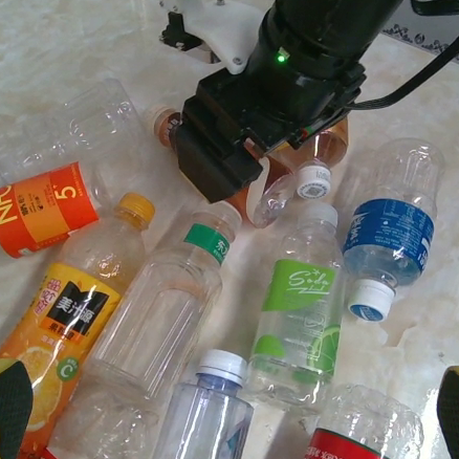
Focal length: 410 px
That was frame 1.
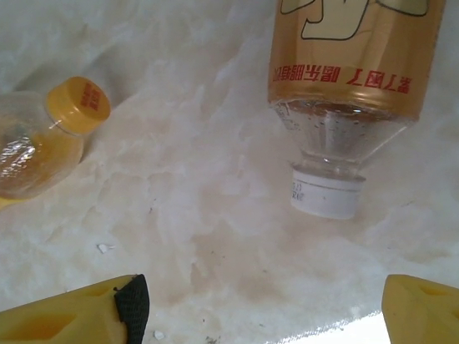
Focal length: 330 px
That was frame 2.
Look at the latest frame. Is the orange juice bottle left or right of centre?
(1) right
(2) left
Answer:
1
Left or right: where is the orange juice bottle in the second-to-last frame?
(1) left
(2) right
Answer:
1
